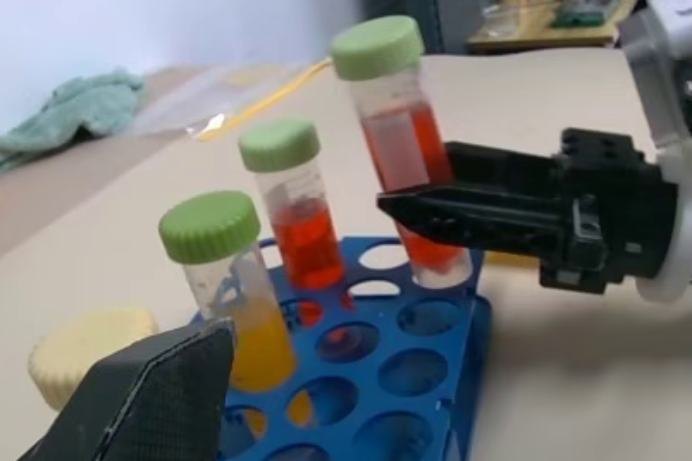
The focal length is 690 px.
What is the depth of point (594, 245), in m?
0.249
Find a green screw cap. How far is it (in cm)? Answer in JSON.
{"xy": [281, 143], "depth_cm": 28.7}
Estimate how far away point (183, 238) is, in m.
0.227
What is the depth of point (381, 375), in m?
0.266
